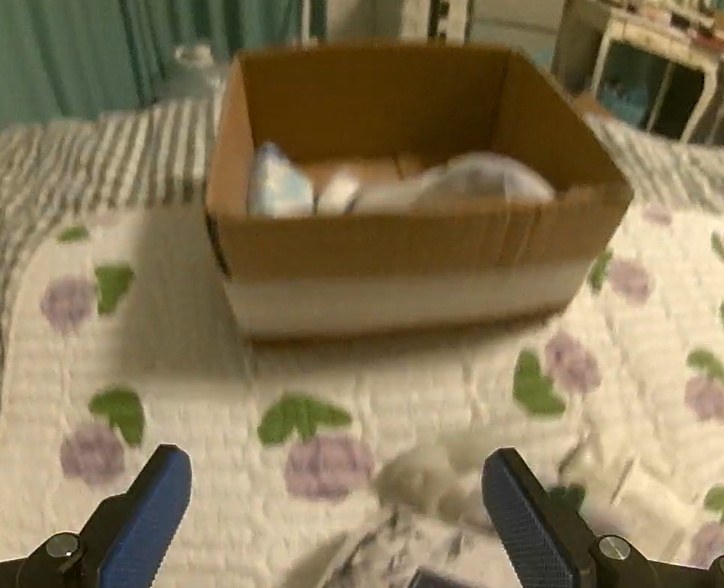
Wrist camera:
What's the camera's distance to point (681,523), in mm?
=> It's 184 mm away.
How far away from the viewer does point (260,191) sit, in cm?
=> It's about 28.6 cm away.
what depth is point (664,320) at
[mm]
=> About 306 mm.
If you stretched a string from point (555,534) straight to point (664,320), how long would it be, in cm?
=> 30.8 cm or so.
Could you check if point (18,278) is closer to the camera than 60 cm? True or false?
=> true
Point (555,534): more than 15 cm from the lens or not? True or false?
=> false
